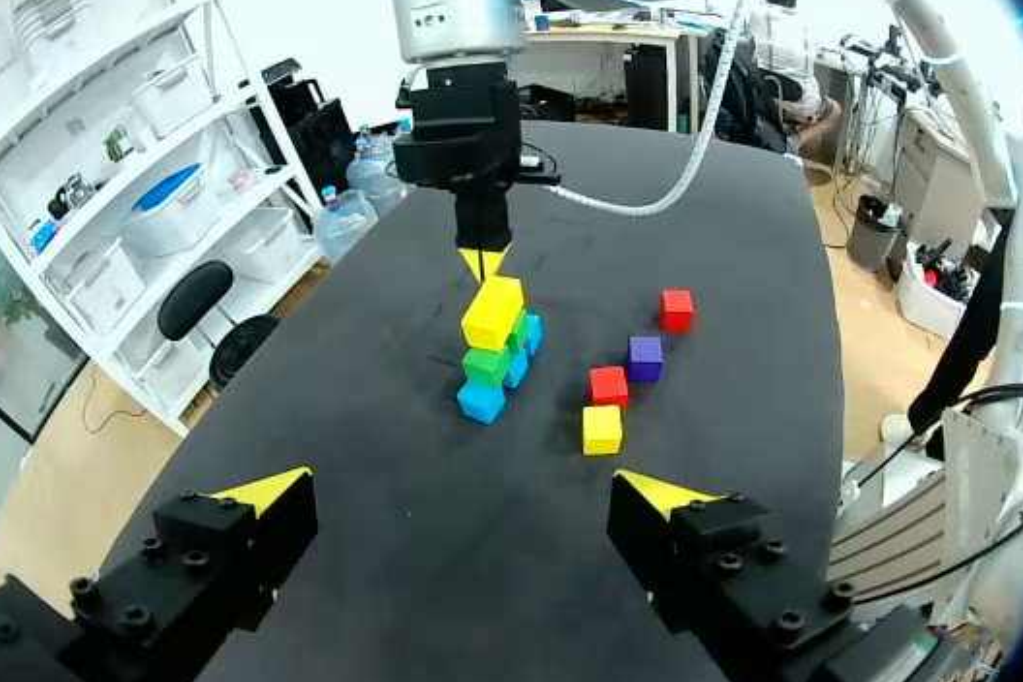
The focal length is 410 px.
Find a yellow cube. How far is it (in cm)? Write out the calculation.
Pixel: (491, 316)
Opposite edges: (475, 348), (510, 277)
Span in the image = sqrt((510 - 475)^2 + (348 - 277)^2) = 79 px
Physical span ≈ 7.0 cm
Distance from the camera = focal length * physical span / span in the image = 410 * 7.0 / 79 = 36.3 cm
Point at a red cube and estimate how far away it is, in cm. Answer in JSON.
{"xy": [607, 380], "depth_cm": 33.2}
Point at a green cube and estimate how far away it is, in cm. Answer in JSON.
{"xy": [487, 367], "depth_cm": 33.6}
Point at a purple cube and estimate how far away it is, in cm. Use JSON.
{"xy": [646, 361], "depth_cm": 33.3}
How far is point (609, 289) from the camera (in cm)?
44.1
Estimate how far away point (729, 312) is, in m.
0.38
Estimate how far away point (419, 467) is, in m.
0.35
